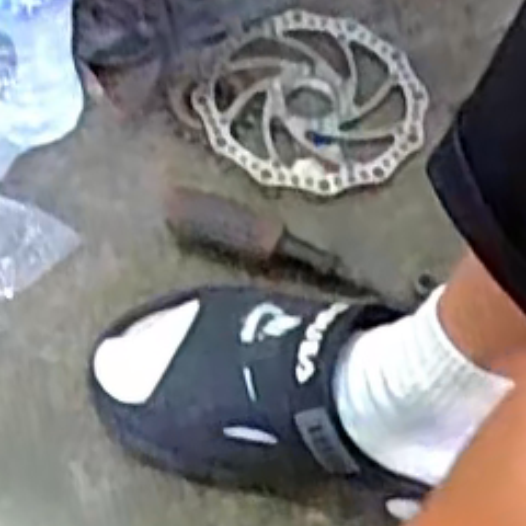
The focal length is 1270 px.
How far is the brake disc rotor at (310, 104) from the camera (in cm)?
85.0
